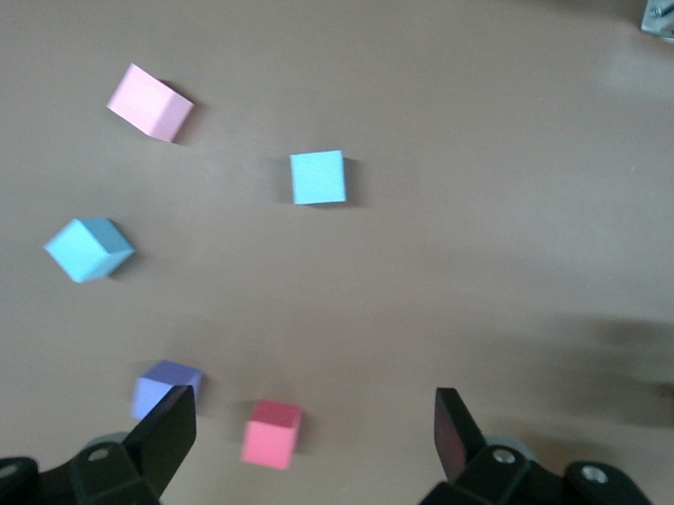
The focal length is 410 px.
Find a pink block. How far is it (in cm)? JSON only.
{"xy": [143, 100], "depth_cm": 49.2}
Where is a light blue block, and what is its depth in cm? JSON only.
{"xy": [90, 247], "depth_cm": 51.8}
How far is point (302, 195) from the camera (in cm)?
49.2
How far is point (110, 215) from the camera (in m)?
0.57
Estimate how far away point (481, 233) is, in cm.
54.7
